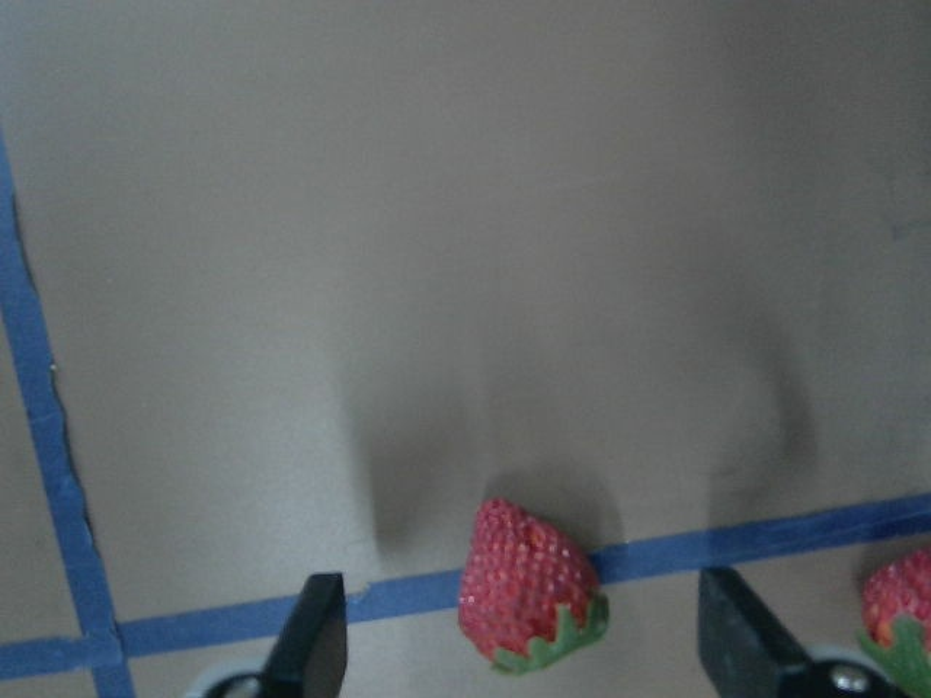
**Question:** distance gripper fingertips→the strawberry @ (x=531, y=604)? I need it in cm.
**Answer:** That's about 2.1 cm.

